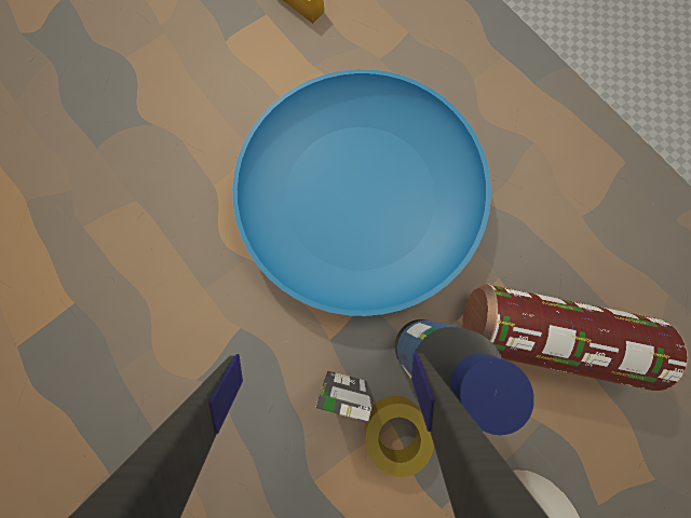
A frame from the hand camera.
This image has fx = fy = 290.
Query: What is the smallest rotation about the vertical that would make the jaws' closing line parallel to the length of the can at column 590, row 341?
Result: Roughly 12°
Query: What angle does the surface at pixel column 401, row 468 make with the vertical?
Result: Roughly 90°
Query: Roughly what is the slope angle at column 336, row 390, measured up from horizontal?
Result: Roughly 90°
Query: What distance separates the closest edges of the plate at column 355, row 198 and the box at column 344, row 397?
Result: Roughly 1.9 in
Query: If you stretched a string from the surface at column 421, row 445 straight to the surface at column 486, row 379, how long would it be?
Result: Roughly 5.3 in
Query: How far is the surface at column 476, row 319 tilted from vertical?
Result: Roughly 0°
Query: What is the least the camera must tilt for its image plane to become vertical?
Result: Roughly 82°
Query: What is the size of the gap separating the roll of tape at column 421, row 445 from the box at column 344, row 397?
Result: Roughly 0.5 in
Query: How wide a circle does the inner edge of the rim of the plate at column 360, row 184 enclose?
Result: Roughly 8.0 in
